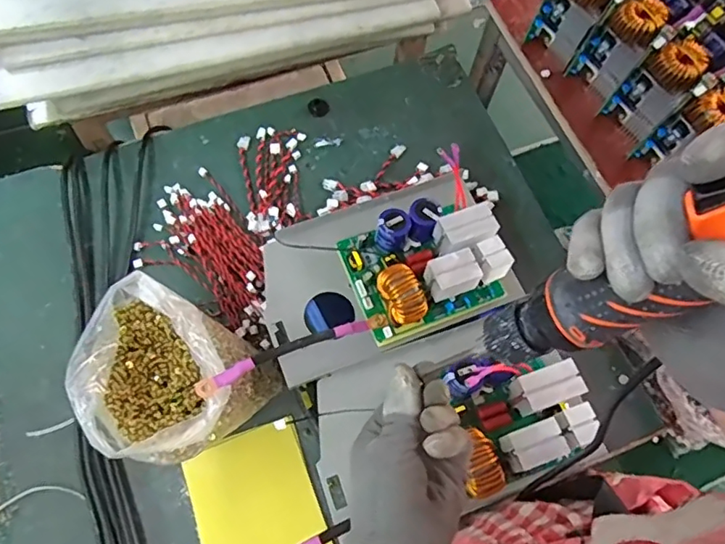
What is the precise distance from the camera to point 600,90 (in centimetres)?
73.9

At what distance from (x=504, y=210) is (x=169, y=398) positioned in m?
0.475

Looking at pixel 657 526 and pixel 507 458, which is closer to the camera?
pixel 657 526

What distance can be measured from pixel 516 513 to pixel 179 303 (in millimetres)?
361

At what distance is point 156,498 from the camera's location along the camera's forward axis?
0.580m

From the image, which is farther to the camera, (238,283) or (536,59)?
(536,59)

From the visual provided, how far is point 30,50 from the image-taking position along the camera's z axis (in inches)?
27.63

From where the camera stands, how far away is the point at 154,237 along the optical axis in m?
0.698

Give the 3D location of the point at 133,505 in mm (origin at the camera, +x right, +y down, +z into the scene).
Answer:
(-243, 249, 587)

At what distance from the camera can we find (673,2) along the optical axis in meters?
0.673

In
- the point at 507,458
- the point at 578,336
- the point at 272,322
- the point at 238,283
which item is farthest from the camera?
the point at 238,283

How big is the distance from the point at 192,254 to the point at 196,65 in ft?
0.825

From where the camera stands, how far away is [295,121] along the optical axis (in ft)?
2.556

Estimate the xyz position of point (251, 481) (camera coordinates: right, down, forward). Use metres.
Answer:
(-0.120, 0.229, 0.601)

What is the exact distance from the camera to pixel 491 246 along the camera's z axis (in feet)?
1.788

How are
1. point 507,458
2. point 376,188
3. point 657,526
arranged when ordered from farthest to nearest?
point 376,188 → point 507,458 → point 657,526

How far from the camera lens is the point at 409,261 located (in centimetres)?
58.8

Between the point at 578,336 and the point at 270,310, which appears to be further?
the point at 270,310

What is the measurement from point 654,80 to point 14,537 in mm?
862

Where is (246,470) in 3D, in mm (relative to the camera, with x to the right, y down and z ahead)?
(-127, 217, 604)

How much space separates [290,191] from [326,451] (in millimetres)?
354

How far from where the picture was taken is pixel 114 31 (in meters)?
0.710

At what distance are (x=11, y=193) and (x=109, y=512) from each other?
43.1 cm
